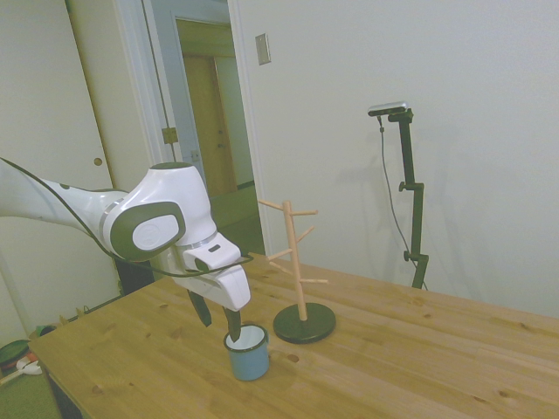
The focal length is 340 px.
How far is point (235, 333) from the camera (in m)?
0.65
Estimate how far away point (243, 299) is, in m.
0.58
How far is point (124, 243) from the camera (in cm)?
48.4
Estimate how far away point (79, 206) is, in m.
0.54
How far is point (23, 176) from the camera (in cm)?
46.2
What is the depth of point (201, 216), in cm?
56.5
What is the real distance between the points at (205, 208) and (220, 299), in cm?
16.4
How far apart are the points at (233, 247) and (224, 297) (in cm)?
8.7
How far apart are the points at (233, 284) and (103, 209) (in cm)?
23.4
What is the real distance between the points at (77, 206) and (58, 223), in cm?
3.6
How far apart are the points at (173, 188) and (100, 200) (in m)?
0.13
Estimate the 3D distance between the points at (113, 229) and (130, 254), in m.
0.04
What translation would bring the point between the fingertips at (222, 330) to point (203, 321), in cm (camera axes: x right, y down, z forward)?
-4.0, -1.3, 1.4
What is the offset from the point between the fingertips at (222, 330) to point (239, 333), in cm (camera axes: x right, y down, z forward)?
3.9, -0.4, -3.0
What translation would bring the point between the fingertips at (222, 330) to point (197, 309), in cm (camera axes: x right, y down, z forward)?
-5.1, -3.9, 1.0
